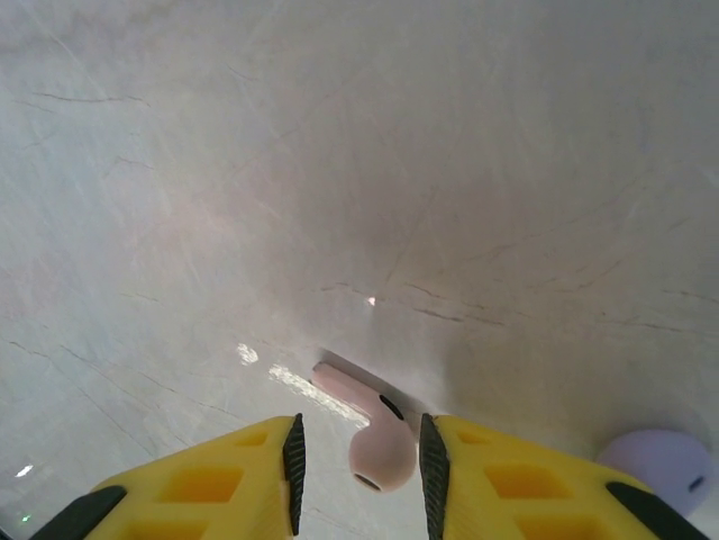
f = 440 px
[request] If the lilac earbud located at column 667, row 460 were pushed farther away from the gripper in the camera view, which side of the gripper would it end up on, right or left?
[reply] right
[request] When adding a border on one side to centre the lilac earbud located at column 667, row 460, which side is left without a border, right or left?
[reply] left
